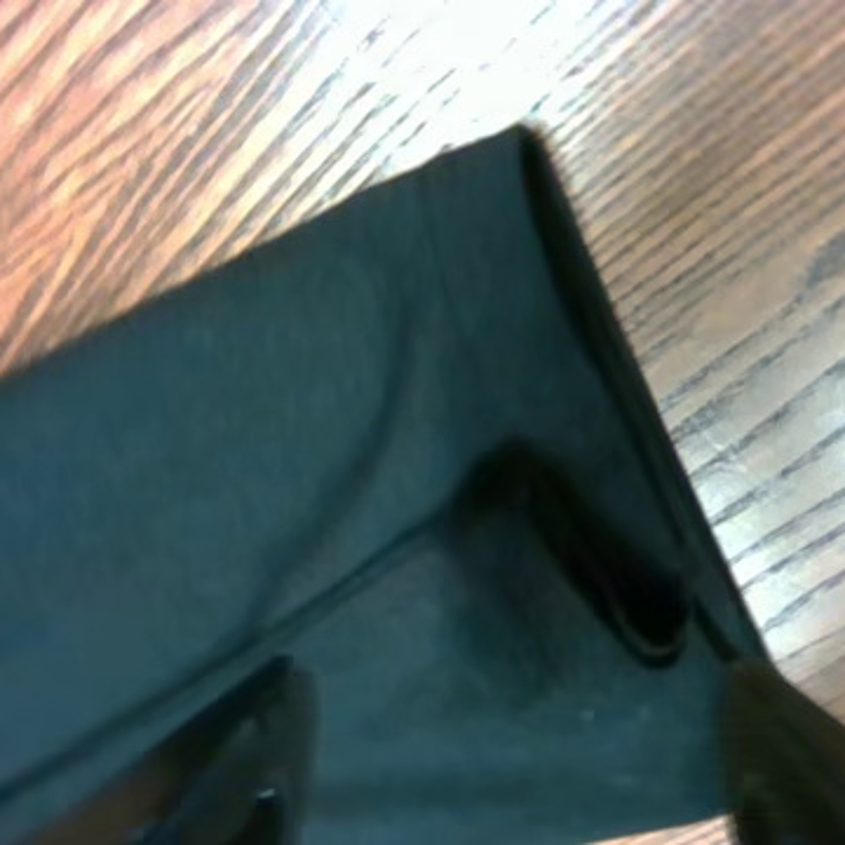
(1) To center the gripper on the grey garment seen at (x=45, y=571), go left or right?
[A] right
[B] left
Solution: [B] left
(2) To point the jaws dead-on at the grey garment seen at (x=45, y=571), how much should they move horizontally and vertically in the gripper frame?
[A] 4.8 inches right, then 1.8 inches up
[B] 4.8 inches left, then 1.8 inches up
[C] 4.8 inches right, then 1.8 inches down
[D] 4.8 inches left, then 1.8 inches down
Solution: [D] 4.8 inches left, then 1.8 inches down
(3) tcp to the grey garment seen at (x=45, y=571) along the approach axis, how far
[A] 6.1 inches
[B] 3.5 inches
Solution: [B] 3.5 inches
